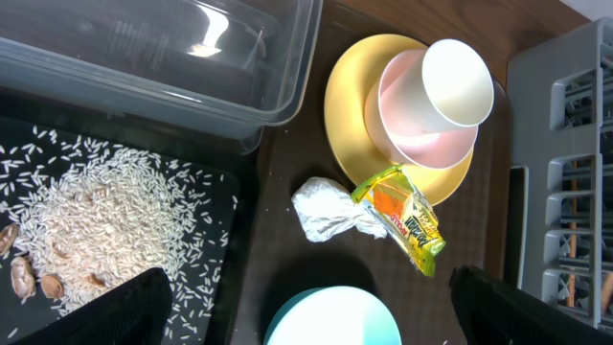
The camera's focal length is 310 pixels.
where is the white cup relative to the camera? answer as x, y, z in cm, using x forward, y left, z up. (25.8, -10.7, 6.0)
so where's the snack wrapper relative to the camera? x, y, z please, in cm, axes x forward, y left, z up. (27.5, -7.0, -1.9)
